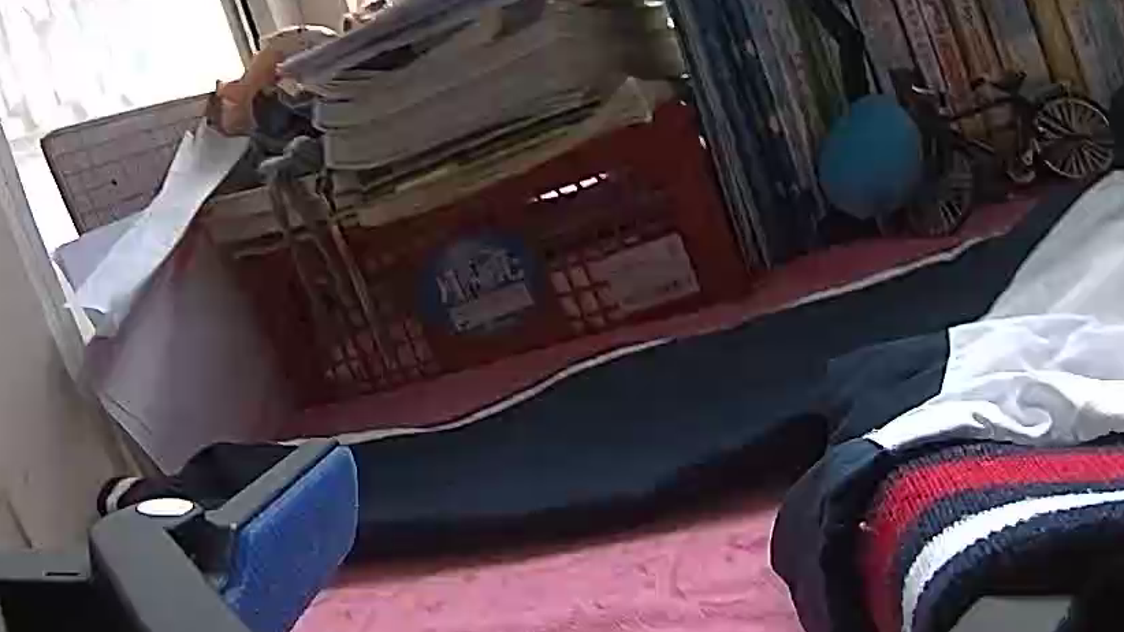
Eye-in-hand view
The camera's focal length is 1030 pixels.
Q1. need width of the blue ball
[A] 3 cm
[B] 2 cm
[C] 1 cm
[D] 7 cm
A1. D

Q2. What's the depth of the red crate at pixel [614, 233] in this frame?
[A] 39 cm
[B] 69 cm
A2. B

Q3. Give the depth of the model bicycle relative to the camera.
[A] 65 cm
[B] 100 cm
A3. A

